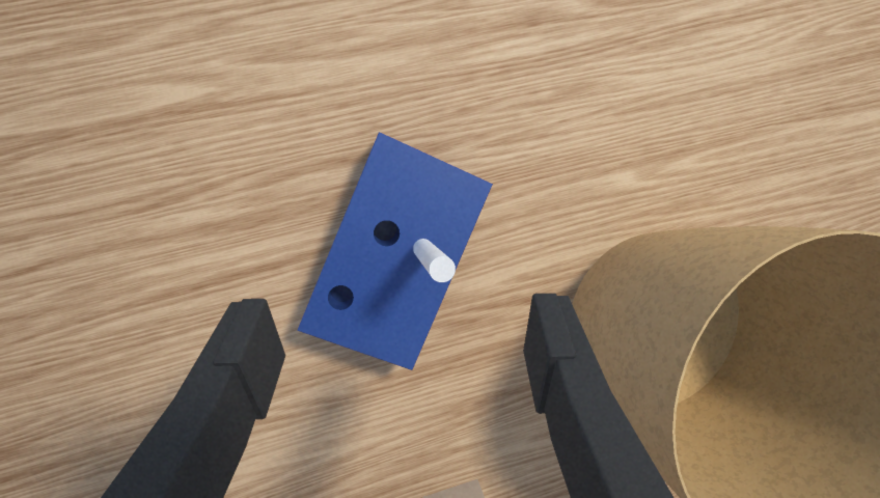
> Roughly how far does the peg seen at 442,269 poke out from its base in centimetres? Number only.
6.2
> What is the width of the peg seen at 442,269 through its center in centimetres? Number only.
1.0
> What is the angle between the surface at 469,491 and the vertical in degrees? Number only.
0
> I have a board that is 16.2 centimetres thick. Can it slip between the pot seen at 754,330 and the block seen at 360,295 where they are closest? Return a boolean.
false
